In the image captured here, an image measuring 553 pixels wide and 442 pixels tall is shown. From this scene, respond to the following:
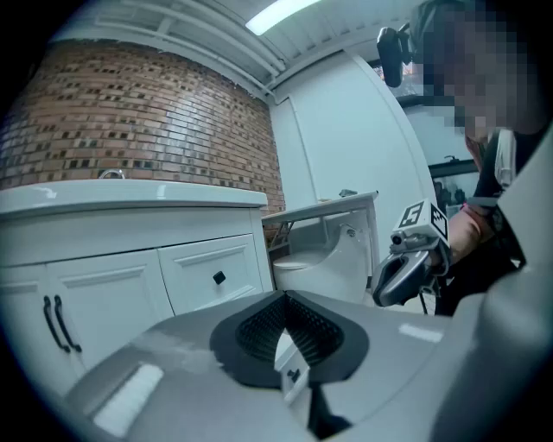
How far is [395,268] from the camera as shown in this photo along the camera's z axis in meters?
0.171

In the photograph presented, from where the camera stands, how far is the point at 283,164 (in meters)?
1.439

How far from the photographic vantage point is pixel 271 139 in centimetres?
146.8

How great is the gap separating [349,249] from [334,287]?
0.210m

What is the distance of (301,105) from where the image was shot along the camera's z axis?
1240 millimetres

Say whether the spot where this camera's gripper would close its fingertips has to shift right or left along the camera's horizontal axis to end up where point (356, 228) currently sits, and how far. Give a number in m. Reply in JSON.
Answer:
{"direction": "right", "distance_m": 0.429}

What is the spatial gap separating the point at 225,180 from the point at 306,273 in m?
0.835

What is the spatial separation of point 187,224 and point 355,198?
62.3 centimetres

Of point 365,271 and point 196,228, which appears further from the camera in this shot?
point 365,271

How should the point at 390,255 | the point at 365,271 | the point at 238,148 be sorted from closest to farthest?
the point at 390,255 < the point at 365,271 < the point at 238,148

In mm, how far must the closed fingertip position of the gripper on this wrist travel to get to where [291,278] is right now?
672

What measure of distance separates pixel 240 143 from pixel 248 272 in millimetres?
1136

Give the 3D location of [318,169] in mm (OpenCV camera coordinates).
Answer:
(388, -514, 1197)

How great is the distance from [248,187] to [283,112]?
47.47 inches

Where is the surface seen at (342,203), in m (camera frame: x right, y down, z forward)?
(0.293, -0.086, 0.561)

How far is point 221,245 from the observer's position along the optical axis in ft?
1.173

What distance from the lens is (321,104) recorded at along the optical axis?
1097 millimetres

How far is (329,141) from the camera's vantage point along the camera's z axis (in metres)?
1.104

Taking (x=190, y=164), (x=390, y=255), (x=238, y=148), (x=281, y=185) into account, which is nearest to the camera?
(x=390, y=255)

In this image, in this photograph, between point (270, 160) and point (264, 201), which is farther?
point (270, 160)

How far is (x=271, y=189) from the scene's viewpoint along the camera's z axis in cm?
132.1

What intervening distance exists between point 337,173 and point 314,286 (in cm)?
97.4

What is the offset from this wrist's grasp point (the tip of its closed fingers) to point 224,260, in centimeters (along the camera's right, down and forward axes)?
(-16.8, 5.9, 24.9)

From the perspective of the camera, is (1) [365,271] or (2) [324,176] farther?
(2) [324,176]

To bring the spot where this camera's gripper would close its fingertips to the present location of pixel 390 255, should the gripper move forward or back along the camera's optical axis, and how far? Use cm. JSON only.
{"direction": "forward", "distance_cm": 8.2}

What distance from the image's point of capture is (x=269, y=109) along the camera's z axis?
1534 millimetres

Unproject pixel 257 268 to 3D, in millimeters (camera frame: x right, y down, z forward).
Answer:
(-77, 168, 448)
